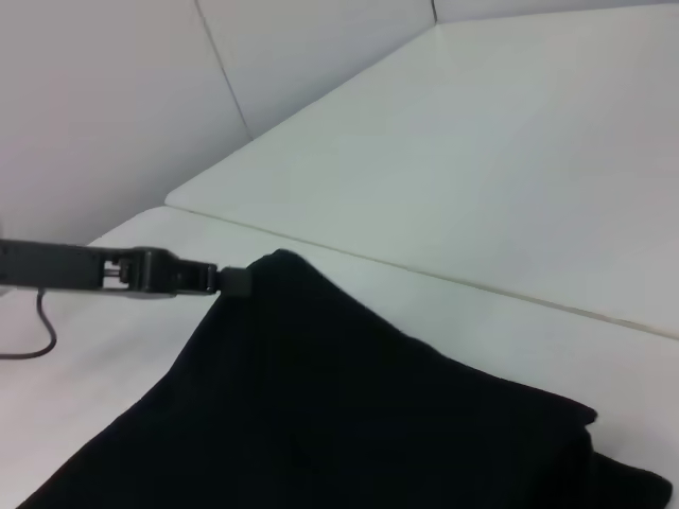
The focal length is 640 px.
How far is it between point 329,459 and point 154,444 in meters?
0.12

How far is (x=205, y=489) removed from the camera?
361mm

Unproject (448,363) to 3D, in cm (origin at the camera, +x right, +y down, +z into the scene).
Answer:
(6.2, 6.5, 39.1)

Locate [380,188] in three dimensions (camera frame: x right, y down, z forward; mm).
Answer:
(34, -68, 638)

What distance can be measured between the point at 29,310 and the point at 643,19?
2.550 ft

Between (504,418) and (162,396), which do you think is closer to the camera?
(504,418)

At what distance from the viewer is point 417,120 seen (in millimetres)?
761

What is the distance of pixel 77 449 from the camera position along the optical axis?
43.9 centimetres

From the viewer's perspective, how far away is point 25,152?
29.56 inches

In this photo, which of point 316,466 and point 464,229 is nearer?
point 316,466

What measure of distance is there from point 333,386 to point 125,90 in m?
0.56

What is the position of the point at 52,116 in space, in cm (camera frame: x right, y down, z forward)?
(-34.2, -16.4, 75.7)

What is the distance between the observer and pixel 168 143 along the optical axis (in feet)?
2.80

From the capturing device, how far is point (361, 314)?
457 mm

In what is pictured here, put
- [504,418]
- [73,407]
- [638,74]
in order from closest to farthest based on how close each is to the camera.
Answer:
[504,418], [73,407], [638,74]

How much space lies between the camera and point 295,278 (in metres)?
0.52

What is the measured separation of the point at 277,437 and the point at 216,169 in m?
0.52

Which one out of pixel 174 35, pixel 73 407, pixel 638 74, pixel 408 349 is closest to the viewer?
pixel 408 349

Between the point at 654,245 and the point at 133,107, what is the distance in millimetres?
630

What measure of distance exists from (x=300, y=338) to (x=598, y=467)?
0.21m

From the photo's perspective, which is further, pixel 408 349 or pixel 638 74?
pixel 638 74

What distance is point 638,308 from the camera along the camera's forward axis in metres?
0.39

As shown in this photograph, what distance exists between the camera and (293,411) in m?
0.39
